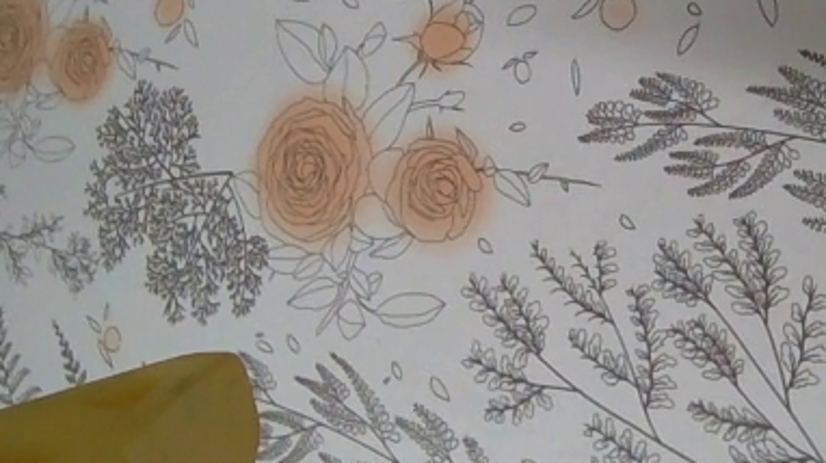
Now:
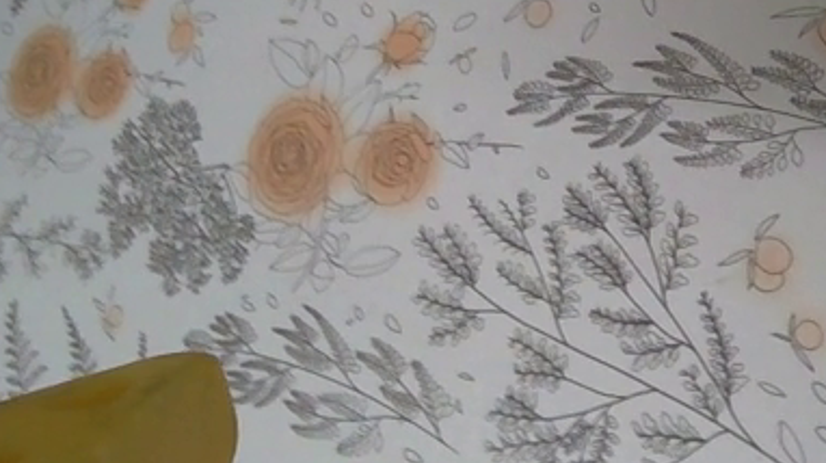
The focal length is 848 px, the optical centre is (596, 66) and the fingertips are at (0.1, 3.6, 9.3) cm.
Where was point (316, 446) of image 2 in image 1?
out of view
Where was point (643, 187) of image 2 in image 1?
[759, 253]
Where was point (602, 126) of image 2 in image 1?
[705, 169]
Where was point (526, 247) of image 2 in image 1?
[605, 314]
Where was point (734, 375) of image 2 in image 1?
out of view
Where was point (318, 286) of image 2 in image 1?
[347, 332]
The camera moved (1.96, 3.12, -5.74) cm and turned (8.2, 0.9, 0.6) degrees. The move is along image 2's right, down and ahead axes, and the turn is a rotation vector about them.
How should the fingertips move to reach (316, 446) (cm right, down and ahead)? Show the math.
Same point in image 1: out of view, so can't triangulate
Estimated depth ≈ 24.8 cm
Right of the camera = (x − centre x) × depth ÷ focal length = (316 − 596) × 24.8 ÷ 848 = -8.2 cm
Down from the camera = (y − centre y) × depth ÷ focal length = (446 − 66) × 24.8 ÷ 848 = 11.1 cm
Offset = (right, down, depth) − fingertips = (-8.2, 11.1, 24.8) − (0.1, 3.6, 9.3) = (-8.3, 7.5, 15.5) cm
Would closing now pinch that exact spot? no
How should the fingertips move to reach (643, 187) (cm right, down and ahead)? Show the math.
Same point in image 1: (759, 253)
Lens distortion: small
Without the rotation = (759, 253) rotated by (-8.2, -0.9, -0.6) degrees = (755, 383)
Disparity in y = 383 − 187 = 196 px
Pixels from centre = 383 − 66 = 317 px
Depth = (focal length × move down − pixels from centre × move ahead) ÷ disparity = (848 × 3.12 − 317 × (-5.74)) ÷ 196 = (2645.76 − (-1819.58)) ÷ 196 = 4465.34 ÷ 196 = 22.8 cm
Right of the camera = (x − centre x) × depth ÷ focal length = (643 − 596) × 22.8 ÷ 848 = 1.3 cm
Down from the camera = (y − centre y) × depth ÷ focal length = (187 − 66) × 22.8 ÷ 848 = 3.3 cm
Offset = (right, down, depth) − fingertips = (1.3, 3.3, 22.8) − (0.1, 3.6, 9.3) = (1.2, -0.3, 13.5) cm
Would closing now pinch that exact spot? no
